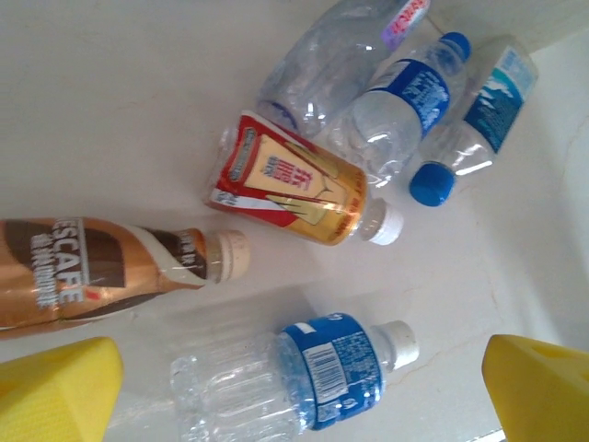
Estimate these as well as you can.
Going to the brown-labelled bottle near (x=72, y=271) and then back again, does the gripper move rightward first, in the camera's view?
[A] no [B] yes
A
Would swinging the camera right bring the brown-labelled bottle near (x=72, y=271) closer to the middle of the image?
[A] yes [B] no
B
